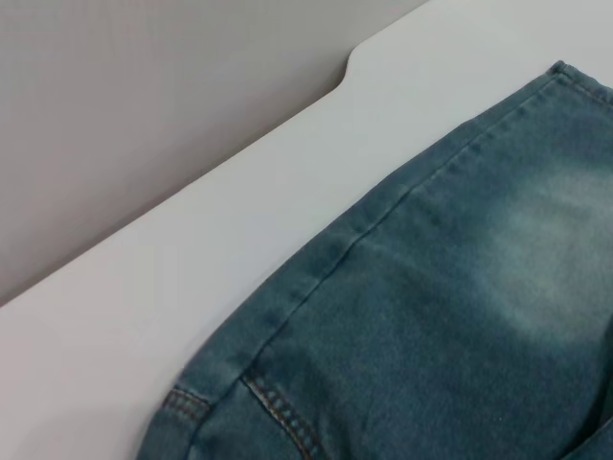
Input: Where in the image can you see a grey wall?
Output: [144, 115]
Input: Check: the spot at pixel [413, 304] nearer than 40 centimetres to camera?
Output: yes
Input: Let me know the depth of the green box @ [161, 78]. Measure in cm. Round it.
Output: I don't see a green box.
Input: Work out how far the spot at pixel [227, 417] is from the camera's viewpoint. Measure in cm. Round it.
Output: about 29 centimetres
